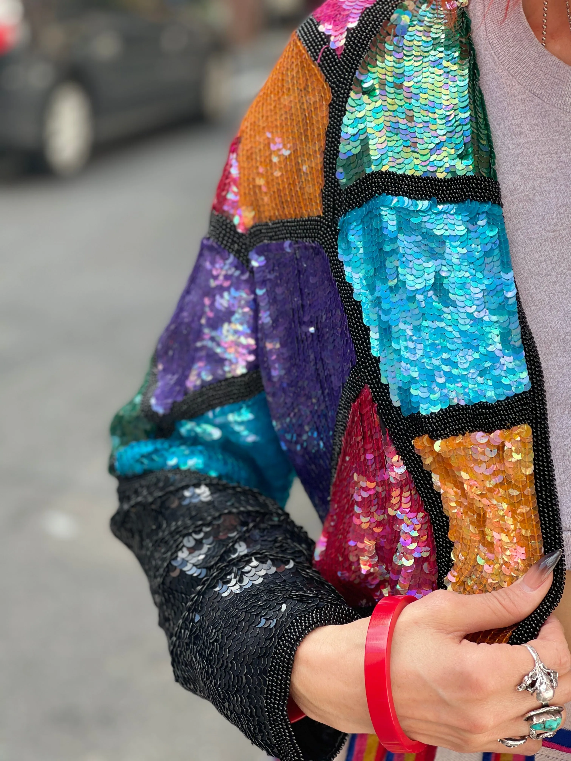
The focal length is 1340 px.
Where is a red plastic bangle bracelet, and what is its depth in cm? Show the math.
Location: (383, 676)
Edge pixels: (381, 600), (390, 752)
Apparent size = √((390 − 381)² + (752 − 600)²) = 152 px
Physical size ≈ 7.3 cm
Distance from the camera = focal length × physical size / apparent size = 1340 × 7.3 / 152 = 64.4 cm
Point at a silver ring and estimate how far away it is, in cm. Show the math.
Location: (539, 679)
Edge pixels: (530, 645), (546, 702)
Apparent size = √((546 − 530)² + (702 − 645)²) = 59 px
Physical size ≈ 2.8 cm
Distance from the camera = focal length × physical size / apparent size = 1340 × 2.8 / 59 = 63.6 cm
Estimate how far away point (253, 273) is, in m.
0.721
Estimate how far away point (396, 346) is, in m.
0.659
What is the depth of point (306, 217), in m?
0.686
